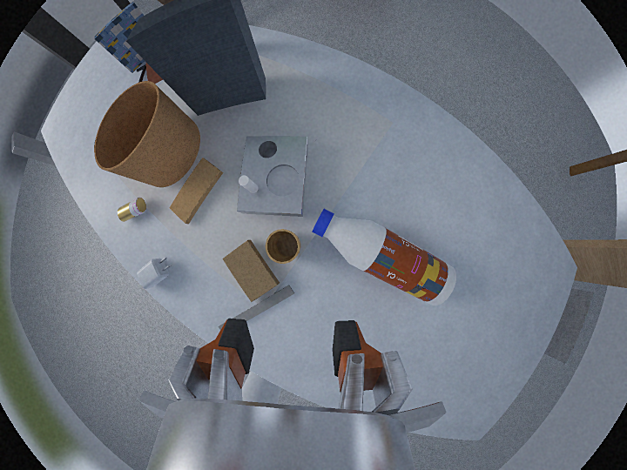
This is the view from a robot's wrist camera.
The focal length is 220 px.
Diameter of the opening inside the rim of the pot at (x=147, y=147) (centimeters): 11.7 centimetres
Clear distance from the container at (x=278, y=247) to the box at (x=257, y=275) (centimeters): 1.9 centimetres
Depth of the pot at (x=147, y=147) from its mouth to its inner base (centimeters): 10.6 centimetres
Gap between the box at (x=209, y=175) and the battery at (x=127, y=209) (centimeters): 5.6 centimetres
